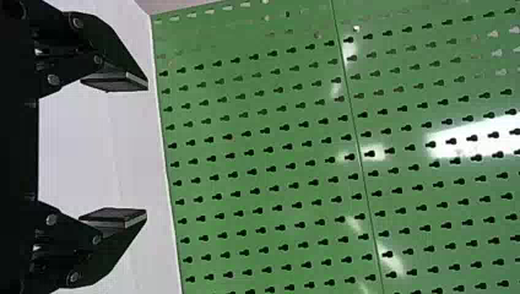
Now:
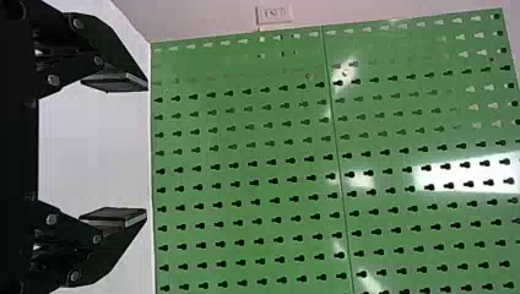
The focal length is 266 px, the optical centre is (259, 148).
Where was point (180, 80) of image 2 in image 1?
[185, 50]
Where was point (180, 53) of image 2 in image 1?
[181, 22]
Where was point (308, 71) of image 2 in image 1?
[316, 30]
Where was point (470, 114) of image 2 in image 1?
[493, 60]
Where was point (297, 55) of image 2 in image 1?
[303, 14]
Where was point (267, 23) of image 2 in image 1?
out of view
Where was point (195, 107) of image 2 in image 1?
[202, 77]
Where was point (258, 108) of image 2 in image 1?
[266, 73]
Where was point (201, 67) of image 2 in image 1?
[204, 36]
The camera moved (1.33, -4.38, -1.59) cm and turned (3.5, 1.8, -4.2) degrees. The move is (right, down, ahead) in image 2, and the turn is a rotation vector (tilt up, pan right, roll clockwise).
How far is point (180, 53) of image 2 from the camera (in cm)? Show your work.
In image 1: (181, 22)
Lens distortion: small
With the camera's turn undone = (181, 22) rotated by (-3.5, -1.8, 4.2) degrees = (183, 35)
Disparity in y = 35 - 53 = -18 px
Pixels from centre = 35 - 148 = -113 px
Depth = (focal length * move down - pixels from centre * move ahead) / disparity = (266 * (-4.38) - (-113) * (-1.59)) / (-18) = (-1165.08 - 179.67) / (-18) = -1344.75 / (-18) = 74.7 cm
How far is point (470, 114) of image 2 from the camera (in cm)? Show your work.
In image 1: (493, 60)
Lens distortion: small
With the camera's turn undone = (493, 60) rotated by (-3.5, -1.8, 4.2) degrees = (480, 96)
Disparity in y = 96 - 114 = -18 px
Pixels from centre = 96 - 148 = -52 px
Depth = (focal length * move down - pixels from centre * move ahead) / disparity = (266 * (-4.38) - (-52) * (-1.59)) / (-18) = (-1165.08 - 82.68) / (-18) = -1247.76 / (-18) = 69.3 cm
